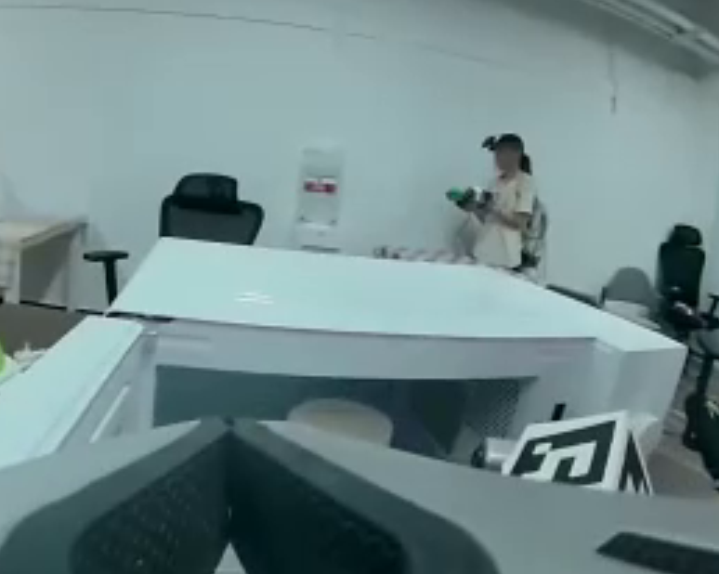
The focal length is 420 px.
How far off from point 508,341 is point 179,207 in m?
1.81

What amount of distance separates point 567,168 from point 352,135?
5.715 ft

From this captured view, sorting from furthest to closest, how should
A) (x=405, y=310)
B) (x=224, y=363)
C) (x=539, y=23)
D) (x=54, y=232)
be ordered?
(x=539, y=23) → (x=54, y=232) → (x=405, y=310) → (x=224, y=363)

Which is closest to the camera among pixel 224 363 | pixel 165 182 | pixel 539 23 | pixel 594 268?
pixel 224 363

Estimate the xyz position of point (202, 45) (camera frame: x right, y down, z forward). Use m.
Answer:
(-0.918, -1.512, 2.222)

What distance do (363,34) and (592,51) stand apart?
6.597ft

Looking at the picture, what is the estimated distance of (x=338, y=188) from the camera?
8.796 feet

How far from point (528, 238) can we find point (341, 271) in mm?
2445

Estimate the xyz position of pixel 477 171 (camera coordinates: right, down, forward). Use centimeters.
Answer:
(84.9, -78.0, 296.2)

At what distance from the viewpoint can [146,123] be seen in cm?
222.1

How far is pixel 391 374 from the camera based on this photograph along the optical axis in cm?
28.7

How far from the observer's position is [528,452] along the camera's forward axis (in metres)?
0.26

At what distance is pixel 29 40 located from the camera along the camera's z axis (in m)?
1.82

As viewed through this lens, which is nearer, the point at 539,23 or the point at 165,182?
the point at 165,182

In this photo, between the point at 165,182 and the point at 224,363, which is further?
the point at 165,182

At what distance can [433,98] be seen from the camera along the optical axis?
2762 mm

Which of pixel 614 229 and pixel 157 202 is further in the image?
pixel 614 229

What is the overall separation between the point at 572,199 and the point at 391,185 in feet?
5.01

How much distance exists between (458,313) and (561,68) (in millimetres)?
3526

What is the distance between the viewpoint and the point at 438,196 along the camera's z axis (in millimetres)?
2905

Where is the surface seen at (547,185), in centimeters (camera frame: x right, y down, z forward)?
(143.5, -71.5, 317.0)

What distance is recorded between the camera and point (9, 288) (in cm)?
134.2

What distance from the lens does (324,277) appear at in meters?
0.41
